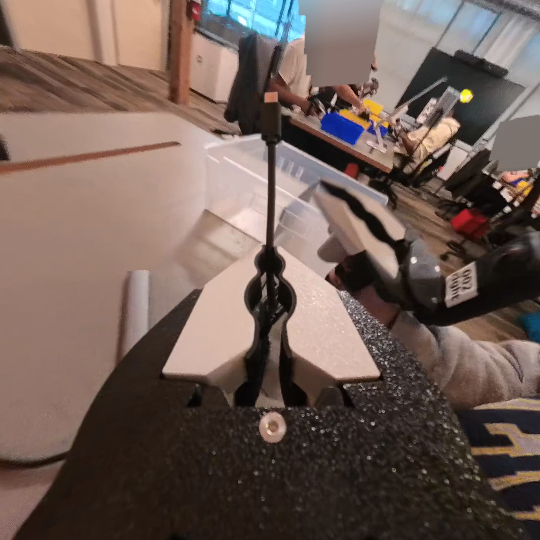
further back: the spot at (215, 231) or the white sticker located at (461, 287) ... the spot at (215, 231)
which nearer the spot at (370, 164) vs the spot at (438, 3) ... the spot at (370, 164)
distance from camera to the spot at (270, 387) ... 0.221 m
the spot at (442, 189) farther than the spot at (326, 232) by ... 4.081 m
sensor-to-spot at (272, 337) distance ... 0.261 m
